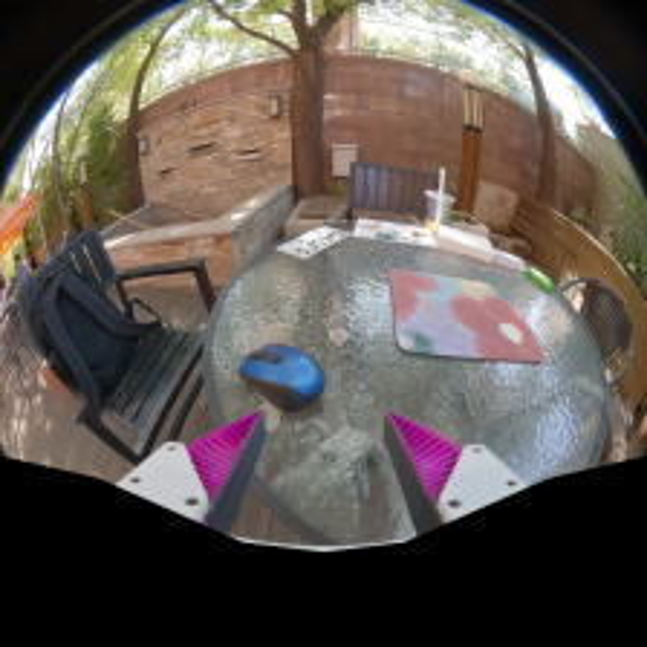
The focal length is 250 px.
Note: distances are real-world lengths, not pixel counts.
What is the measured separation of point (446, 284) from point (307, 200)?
270.4 centimetres

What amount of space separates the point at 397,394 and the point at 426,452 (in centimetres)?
15.5

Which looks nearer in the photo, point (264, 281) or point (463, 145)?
point (264, 281)

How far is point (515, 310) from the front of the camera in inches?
14.32

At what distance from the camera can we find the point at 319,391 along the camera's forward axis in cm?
24.0

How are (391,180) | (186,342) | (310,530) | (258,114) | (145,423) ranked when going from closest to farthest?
(310,530), (145,423), (186,342), (391,180), (258,114)

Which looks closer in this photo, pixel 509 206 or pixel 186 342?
pixel 186 342

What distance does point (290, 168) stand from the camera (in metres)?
2.762

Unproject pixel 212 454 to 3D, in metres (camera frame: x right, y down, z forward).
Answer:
(-0.052, 0.061, 0.097)

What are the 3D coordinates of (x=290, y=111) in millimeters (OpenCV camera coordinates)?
(-405, -2546, 2199)

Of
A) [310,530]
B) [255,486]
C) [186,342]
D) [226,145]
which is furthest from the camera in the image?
[226,145]

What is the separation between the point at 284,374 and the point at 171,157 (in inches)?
162.39

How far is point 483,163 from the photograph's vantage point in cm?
243.9

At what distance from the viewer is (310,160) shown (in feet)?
8.656

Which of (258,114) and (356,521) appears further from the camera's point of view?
(258,114)

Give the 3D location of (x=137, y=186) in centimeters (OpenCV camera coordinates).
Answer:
(-311.0, -227.1, 280.4)

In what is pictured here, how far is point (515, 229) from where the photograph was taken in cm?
275.1

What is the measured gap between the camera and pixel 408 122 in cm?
235.7

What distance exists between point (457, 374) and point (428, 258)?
31.0 cm

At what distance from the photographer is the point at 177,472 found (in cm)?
7.4

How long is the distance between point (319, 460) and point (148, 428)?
0.533 m

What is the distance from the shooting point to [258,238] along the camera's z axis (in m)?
2.003

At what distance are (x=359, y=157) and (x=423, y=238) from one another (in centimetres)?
295.1
